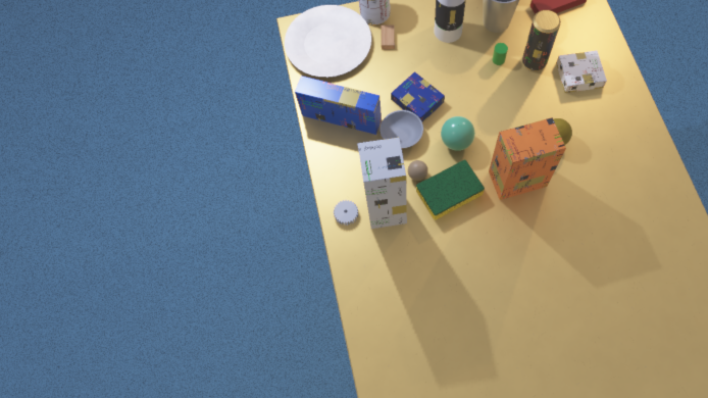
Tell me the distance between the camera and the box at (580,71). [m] About 1.26 meters.
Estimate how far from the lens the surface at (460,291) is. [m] About 1.13 meters.
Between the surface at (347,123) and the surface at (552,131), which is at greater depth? The surface at (347,123).
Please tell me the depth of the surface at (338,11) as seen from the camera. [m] About 1.38 meters.
